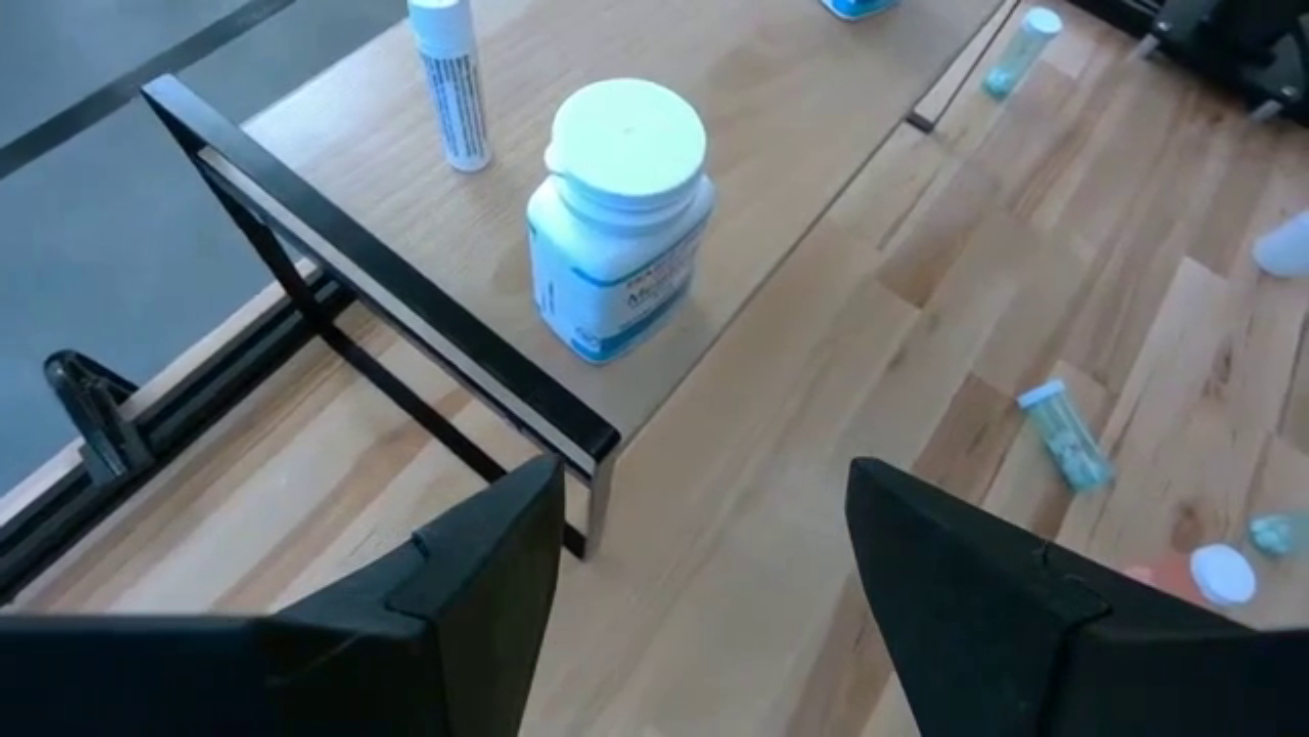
Question: If pixel rows were numbered from the bottom of the photo upward, which of the slim vial at x=453, y=93 or the white-capped translucent bottle at x=620, y=205 would sit on a lower-numbered row?
Answer: the white-capped translucent bottle

Question: Is the slim vial at x=453, y=93 more or less of a hazard to an arm working on the right side of the view than to one on the left?
Answer: less

Question: Starting from the centre of the picture, which direction leads toward the slim vial at x=453, y=93, right or left?
Answer: left

